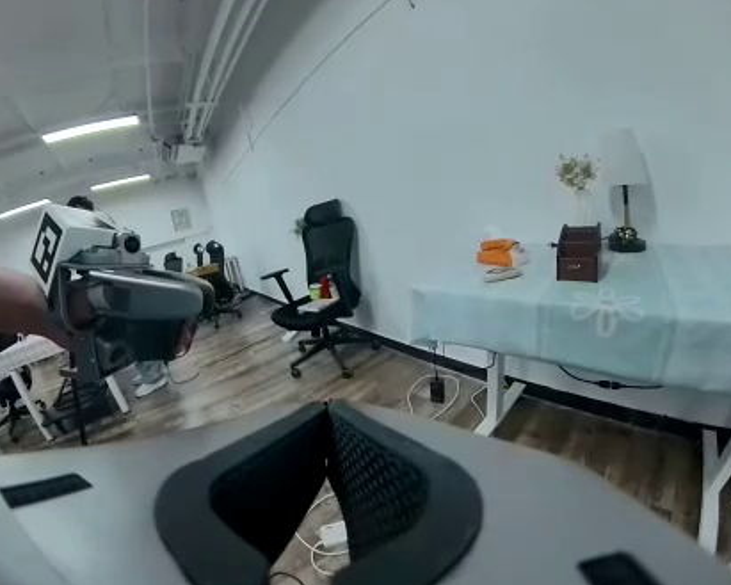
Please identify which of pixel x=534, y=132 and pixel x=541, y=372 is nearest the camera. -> Pixel x=534, y=132
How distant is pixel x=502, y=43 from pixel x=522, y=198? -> 0.650m
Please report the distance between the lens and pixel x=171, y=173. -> 4.210m
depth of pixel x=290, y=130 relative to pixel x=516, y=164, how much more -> 1.103m
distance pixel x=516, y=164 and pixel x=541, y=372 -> 0.949m
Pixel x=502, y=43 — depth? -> 0.783m
